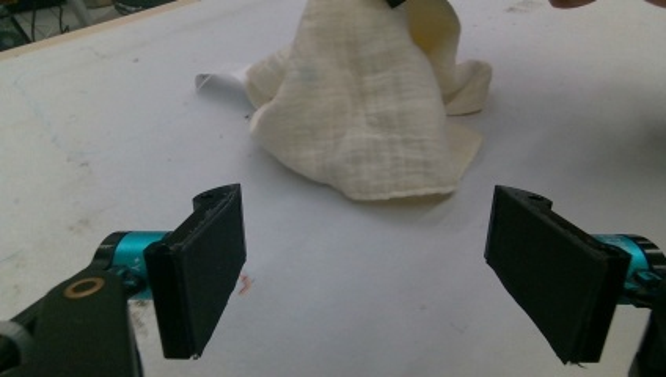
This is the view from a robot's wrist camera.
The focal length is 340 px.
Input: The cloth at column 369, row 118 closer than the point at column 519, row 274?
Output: no
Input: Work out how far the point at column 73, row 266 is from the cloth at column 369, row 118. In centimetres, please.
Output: About 18.1 cm apart.
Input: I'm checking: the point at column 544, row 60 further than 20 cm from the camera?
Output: yes
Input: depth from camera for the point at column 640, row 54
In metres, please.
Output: Estimated at 0.321 m.
